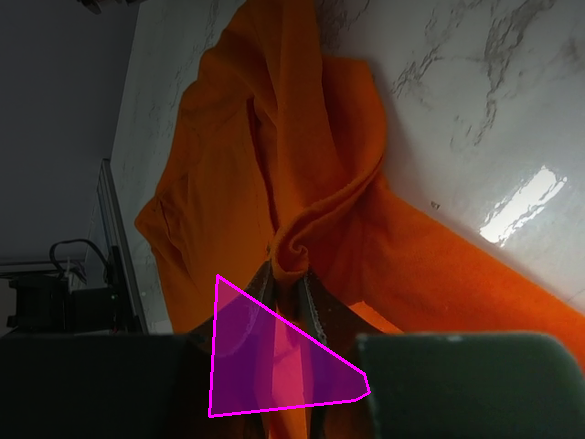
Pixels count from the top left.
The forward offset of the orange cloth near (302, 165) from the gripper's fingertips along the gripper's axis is 3.7 cm.
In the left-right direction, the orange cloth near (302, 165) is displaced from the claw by 0.7 cm to the right.
